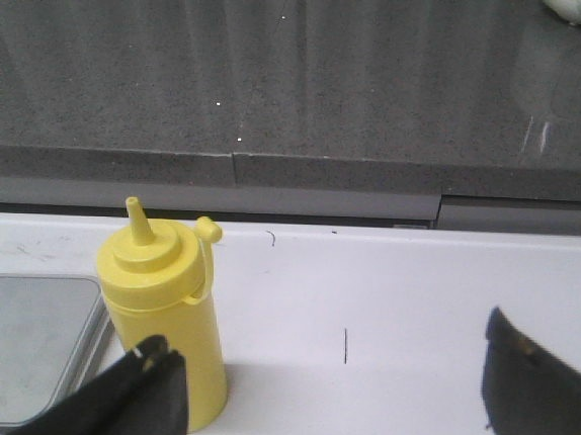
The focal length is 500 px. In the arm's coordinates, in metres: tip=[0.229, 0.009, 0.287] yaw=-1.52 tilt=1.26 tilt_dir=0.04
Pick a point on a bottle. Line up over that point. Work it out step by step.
Bottle: at (164, 309)
Where the gripper would land: below the image
Error right in the image ≈ -0.095 m
Error up in the image ≈ 0.126 m
Image right, in the arm's axes = (cos(yaw), sin(yaw)) = (cos(-1.52), sin(-1.52)) = (0.051, -0.999)
Image up, in the arm's axes = (-sin(yaw), cos(yaw)) = (0.999, 0.051)
Move = error right × image right + error up × image up = -0.095 × (0.051, -0.999) + 0.126 × (0.999, 0.051) = (0.121, 0.101) m
Goal = tip + move = (0.229, 0.009) + (0.121, 0.101) = (0.350, 0.110) m
Distance to move = √(0.121² + 0.101²) = 0.158 m
Lined up before the move (within 0.02 m)? 0.158 ≥ 0.02, so no
